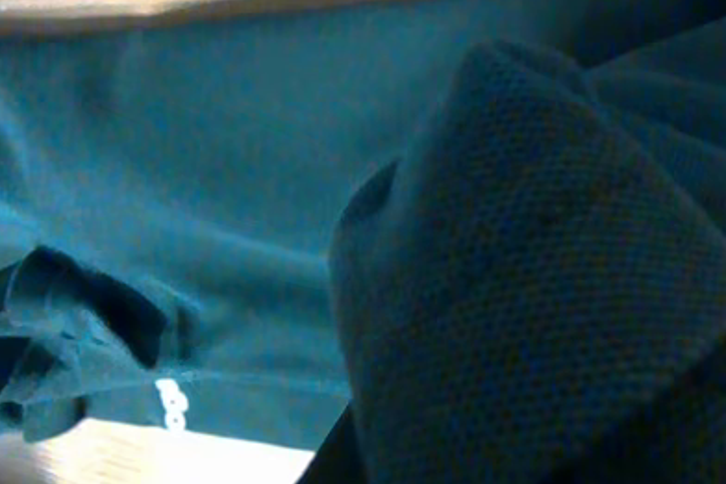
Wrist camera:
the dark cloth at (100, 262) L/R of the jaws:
Left
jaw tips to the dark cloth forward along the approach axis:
11.8 centimetres
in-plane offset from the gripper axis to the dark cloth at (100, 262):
12.3 centimetres left; 4.3 centimetres down
